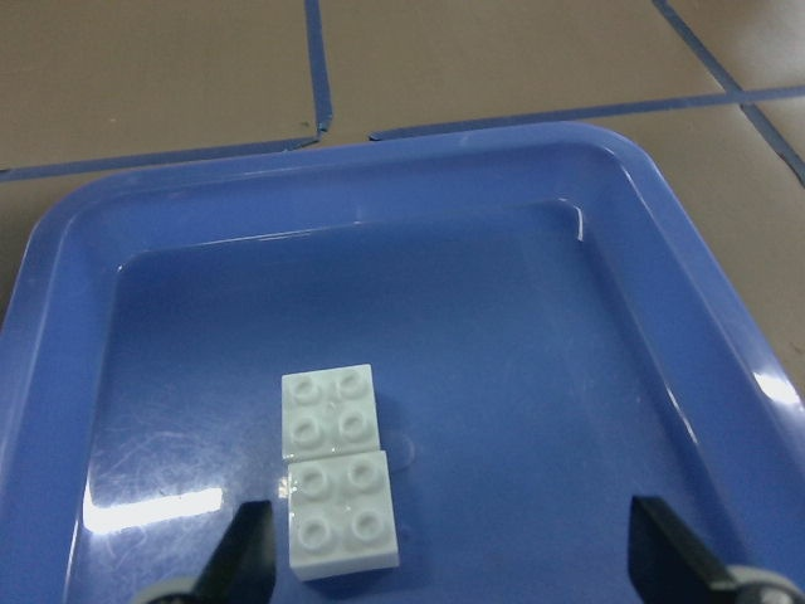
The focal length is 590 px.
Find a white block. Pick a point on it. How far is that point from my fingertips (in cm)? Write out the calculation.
Where the fingertips would meet: pixel (448, 512), depth ≈ 16.0 cm
White block: pixel (342, 534), depth ≈ 17.9 cm
Ahead = object depth − fingertip depth = 17.9 − 16.0 = 1.9 cm
Right of the fingertips ≈ -3.1 cm
Down from the fingertips ≈ 1.4 cm
Distance = √(ahead² + right² + down²) = √(1.9² + (-3.1)² + 1.4²) = 3.9 cm
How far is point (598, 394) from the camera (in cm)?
22.5
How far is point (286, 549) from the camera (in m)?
0.194
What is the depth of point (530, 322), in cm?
24.5
